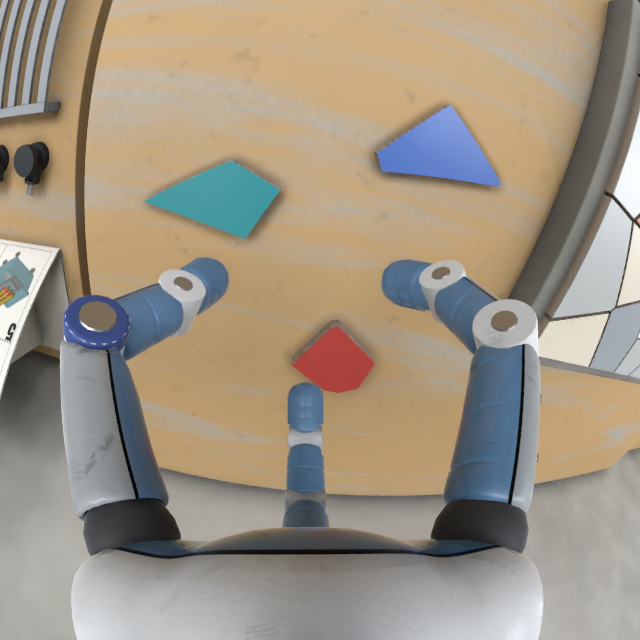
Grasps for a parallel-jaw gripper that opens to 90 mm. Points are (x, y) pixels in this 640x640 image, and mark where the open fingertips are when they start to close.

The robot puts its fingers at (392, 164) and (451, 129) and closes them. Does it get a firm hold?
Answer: No

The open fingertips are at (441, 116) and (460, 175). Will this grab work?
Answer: No

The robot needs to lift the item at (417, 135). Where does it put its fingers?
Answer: [[435, 192], [444, 86]]

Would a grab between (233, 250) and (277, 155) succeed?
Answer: Yes

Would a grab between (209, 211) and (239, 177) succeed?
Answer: No

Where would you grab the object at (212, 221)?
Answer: [[187, 237], [268, 148]]

